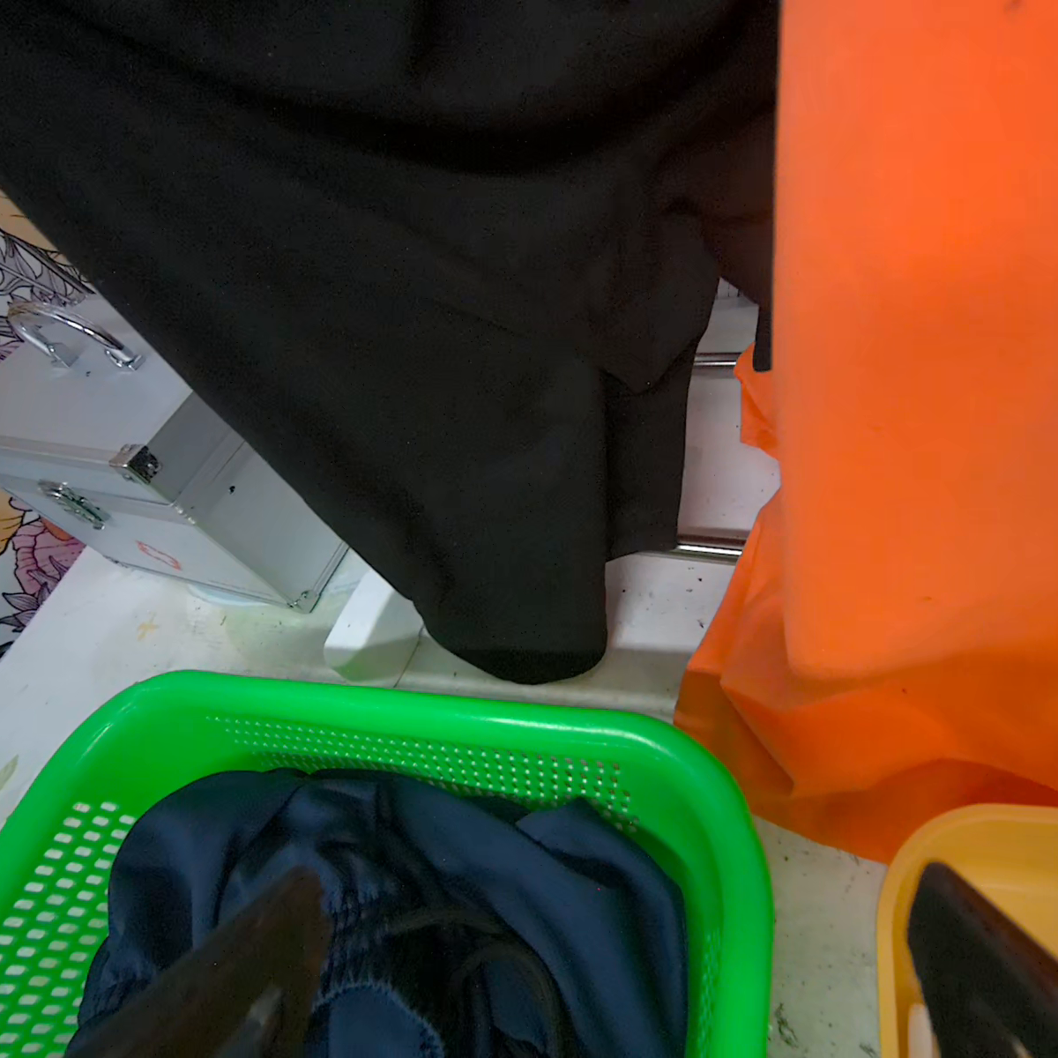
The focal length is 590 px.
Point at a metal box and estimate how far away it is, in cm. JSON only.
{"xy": [80, 428], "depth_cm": 37.0}
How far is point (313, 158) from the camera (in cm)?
16.8
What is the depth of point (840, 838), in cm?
28.0
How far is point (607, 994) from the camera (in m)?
0.243
